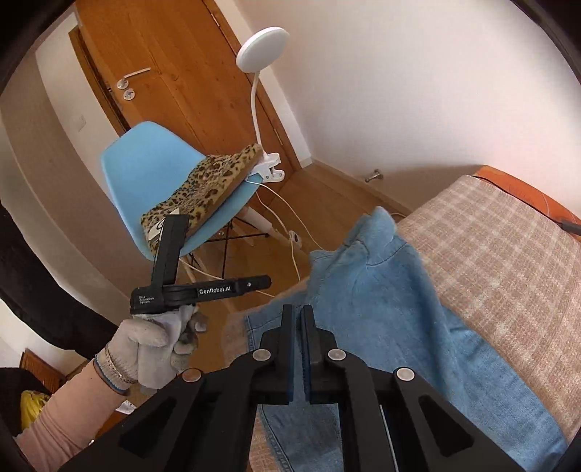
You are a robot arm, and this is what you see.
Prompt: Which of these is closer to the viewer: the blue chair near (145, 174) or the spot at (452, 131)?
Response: The spot at (452, 131)

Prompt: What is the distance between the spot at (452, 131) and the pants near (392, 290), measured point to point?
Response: About 46.2 cm

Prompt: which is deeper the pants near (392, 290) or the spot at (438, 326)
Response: The pants near (392, 290)

